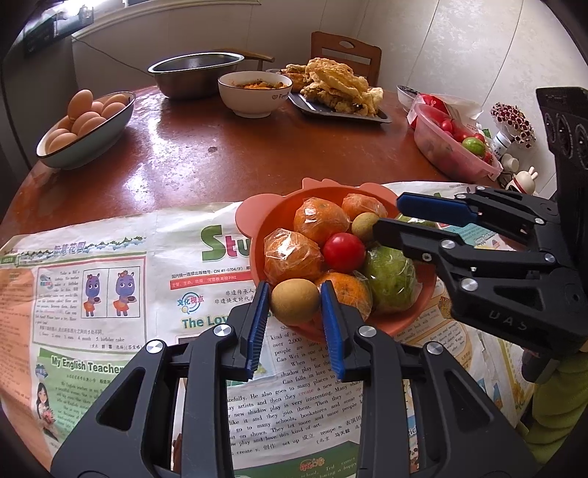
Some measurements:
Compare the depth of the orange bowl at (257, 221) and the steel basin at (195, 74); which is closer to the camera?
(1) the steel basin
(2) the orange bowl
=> 2
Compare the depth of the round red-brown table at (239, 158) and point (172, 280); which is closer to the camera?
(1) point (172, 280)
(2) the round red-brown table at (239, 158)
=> 1
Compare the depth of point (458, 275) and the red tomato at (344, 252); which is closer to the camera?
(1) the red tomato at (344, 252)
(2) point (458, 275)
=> 2
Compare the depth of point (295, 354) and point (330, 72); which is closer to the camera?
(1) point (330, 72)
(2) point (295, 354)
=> 2
